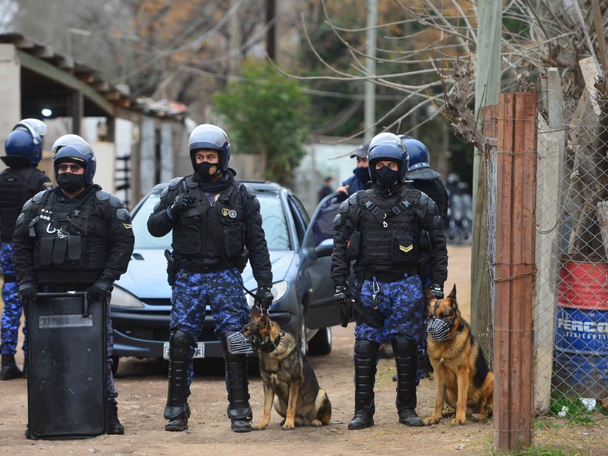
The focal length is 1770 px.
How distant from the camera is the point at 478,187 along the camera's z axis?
1561 cm

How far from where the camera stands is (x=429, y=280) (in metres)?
13.3

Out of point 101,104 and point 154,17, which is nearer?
point 101,104

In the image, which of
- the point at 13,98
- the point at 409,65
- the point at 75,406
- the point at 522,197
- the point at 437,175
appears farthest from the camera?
the point at 409,65

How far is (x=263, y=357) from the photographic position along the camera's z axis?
40.3 feet

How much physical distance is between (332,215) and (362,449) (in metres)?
7.60

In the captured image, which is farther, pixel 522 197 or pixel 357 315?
pixel 357 315

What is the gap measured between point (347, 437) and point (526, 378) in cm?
238

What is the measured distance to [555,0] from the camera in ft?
55.0

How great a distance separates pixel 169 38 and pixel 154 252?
60659mm

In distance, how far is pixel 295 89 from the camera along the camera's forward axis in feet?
151

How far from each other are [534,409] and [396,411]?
97.4 inches

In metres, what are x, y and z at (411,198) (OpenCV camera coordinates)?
(0.76, -0.21, 12.56)

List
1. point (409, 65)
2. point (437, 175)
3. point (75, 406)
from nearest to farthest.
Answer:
1. point (75, 406)
2. point (437, 175)
3. point (409, 65)

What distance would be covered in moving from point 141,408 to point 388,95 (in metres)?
59.0

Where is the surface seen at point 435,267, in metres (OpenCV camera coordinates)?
(0.94, 0.28, 12.66)

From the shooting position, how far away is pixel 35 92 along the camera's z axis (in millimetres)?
39077

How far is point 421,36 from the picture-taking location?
59.4 meters

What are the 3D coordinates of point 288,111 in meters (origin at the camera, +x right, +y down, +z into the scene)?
(-0.41, -3.02, 45.94)

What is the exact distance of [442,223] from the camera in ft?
42.4

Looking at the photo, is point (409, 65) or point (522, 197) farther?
point (409, 65)

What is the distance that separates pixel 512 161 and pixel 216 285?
10.4 feet

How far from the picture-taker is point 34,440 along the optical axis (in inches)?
470
